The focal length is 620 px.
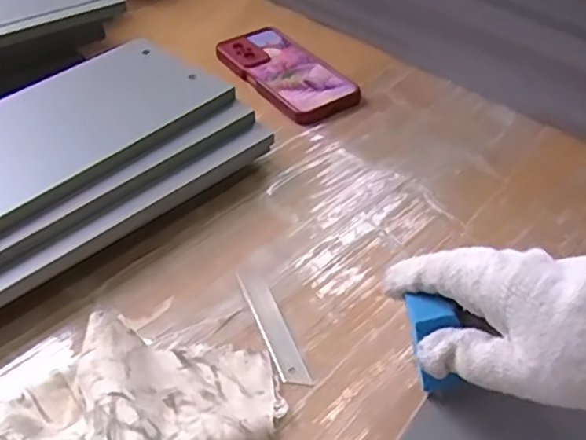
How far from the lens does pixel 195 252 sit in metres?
0.483

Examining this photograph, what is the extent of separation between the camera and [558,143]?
1.960 ft

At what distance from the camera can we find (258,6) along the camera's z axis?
0.790 metres

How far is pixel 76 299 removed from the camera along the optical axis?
44.8 cm

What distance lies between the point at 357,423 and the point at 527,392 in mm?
121

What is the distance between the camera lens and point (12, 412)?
1.164 ft

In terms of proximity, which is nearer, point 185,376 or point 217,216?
point 185,376

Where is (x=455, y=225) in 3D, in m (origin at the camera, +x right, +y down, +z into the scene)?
(0.132, 0.004, 0.505)

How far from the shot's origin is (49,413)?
36.8 cm

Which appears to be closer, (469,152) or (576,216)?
(576,216)

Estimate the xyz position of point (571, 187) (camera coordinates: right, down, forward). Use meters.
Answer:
(0.238, -0.028, 0.533)

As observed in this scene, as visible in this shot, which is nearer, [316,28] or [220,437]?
[220,437]

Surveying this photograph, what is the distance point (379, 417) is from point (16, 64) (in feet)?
1.746

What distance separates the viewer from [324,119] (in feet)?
2.040

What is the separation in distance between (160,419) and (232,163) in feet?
0.841

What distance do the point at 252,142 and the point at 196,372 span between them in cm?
22.0

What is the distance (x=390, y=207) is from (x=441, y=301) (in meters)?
0.201

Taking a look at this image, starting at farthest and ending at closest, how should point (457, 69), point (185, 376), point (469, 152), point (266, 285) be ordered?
point (457, 69) > point (469, 152) > point (266, 285) > point (185, 376)

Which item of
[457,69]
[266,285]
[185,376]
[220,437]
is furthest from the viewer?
[457,69]

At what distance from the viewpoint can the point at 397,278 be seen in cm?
34.8

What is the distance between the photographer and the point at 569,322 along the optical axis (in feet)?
0.919

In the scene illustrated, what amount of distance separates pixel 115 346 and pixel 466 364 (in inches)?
8.10

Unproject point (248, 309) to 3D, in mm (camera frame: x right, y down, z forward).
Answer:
(-31, 63, 443)
